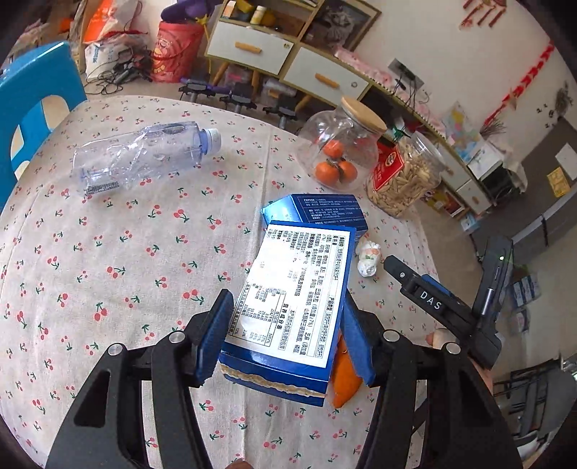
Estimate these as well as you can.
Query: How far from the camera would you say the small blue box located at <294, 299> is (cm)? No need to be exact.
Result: Approx. 10 cm.
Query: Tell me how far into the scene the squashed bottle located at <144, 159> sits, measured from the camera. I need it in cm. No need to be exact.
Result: Approx. 19 cm.
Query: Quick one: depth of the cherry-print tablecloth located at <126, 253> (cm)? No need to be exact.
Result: Approx. 17 cm.
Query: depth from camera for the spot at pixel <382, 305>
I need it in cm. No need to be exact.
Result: Approx. 28 cm.
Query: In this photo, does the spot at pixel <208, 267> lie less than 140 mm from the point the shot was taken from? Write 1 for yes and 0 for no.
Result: 0
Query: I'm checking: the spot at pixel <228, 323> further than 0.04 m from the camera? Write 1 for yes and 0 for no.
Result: 1
